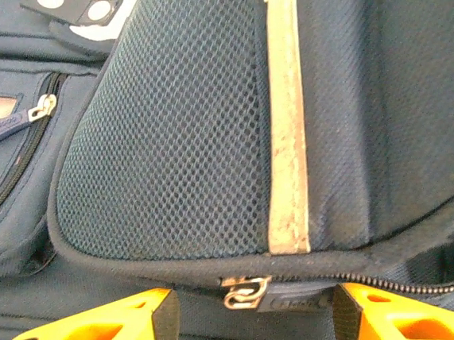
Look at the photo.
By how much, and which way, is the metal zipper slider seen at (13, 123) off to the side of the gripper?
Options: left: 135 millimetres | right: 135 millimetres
left: 135 millimetres
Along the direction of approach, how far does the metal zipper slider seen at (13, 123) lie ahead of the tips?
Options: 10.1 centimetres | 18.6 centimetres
10.1 centimetres
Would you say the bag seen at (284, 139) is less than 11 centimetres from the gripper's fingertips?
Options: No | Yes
Yes
